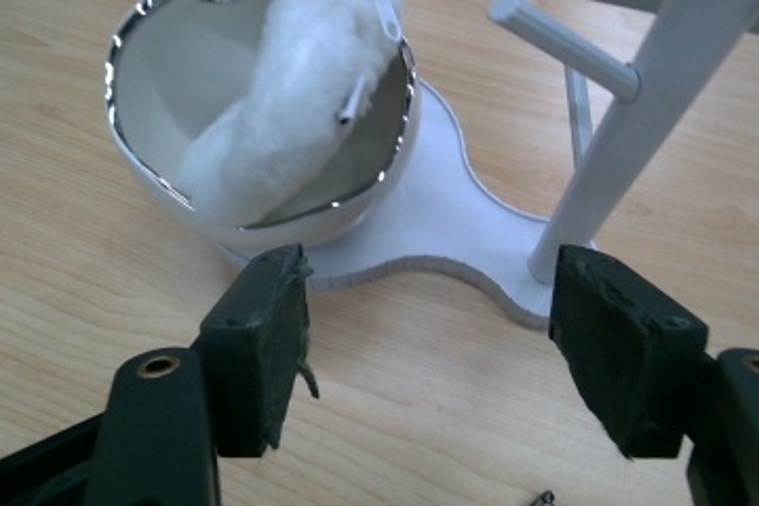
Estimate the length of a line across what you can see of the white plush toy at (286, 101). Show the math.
True size ≈ 3.5 cm
Endpoints: (249, 80), (348, 137)
Size in pixels = √((348 − 249)² + (137 − 80)²) = 114 px
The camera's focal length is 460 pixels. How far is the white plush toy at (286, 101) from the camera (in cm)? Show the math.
Depth = focal length × true size ÷ size in pixels = 460 × 3.5 ÷ 114 = 14.1 cm
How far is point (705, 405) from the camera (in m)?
0.067
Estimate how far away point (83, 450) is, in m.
0.063
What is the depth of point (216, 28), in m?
0.197
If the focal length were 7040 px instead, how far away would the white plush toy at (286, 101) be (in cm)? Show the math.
Depth = focal length × true size ÷ size in pixels = 7040 × 3.5 ÷ 114 = 216.1 cm
